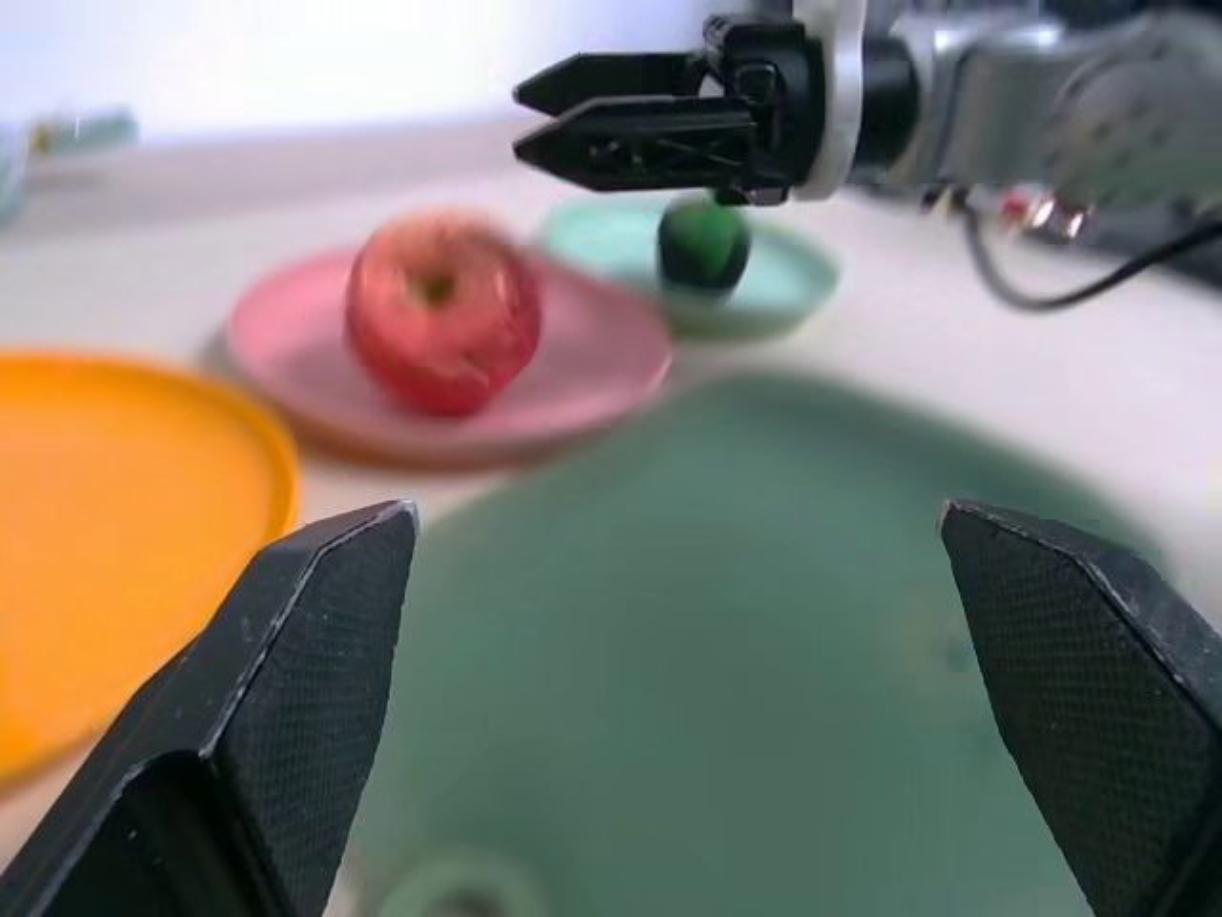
The span of the dark green vegetable from edge to edge is 5.4cm.
The distance between the lens and the mint green plate is 49.1cm.
The straight-line distance between the dark green vegetable and the mint green plate is 9.3cm.
In camera coordinates, the dark green vegetable has a depth of 43.4cm.
